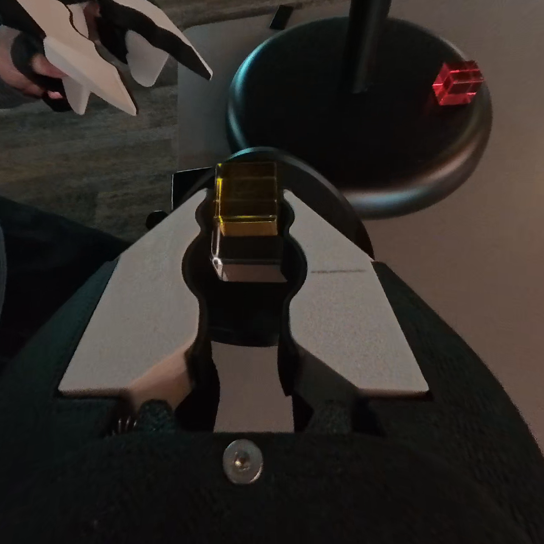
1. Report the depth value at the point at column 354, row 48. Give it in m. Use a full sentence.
The point at column 354, row 48 sits 0.255 meters from the camera.
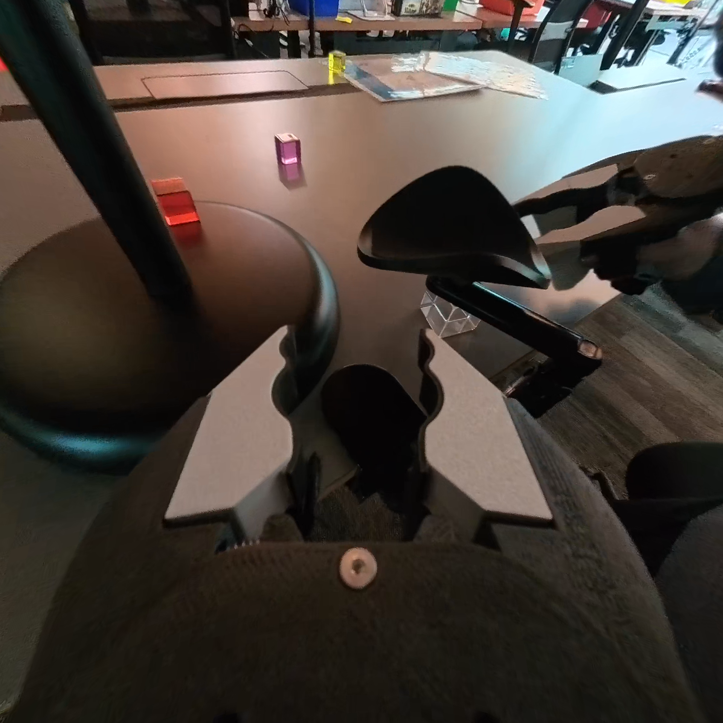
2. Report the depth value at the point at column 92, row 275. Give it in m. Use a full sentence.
The point at column 92, row 275 sits 0.217 meters from the camera.
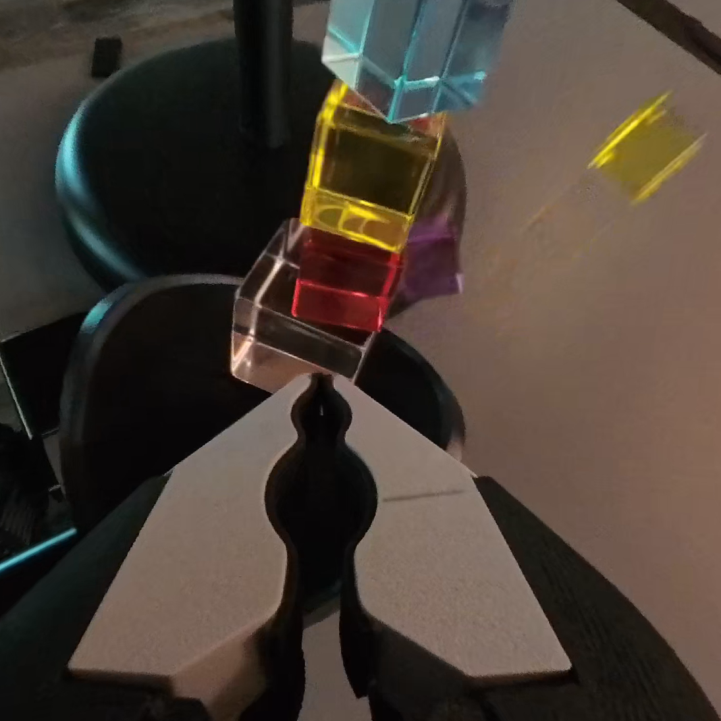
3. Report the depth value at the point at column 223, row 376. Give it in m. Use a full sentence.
The point at column 223, row 376 sits 0.158 meters from the camera.
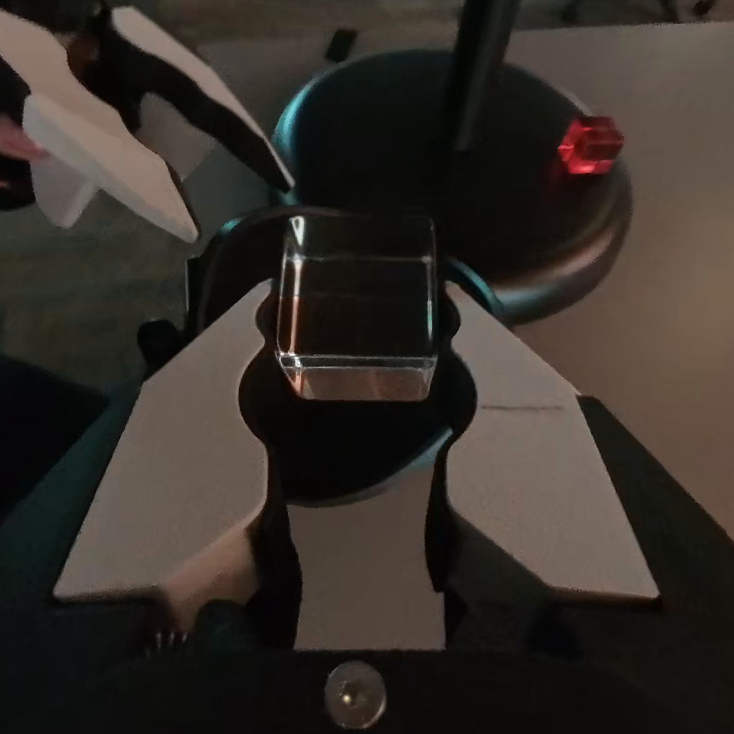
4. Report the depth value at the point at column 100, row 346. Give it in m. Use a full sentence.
The point at column 100, row 346 sits 1.197 meters from the camera.
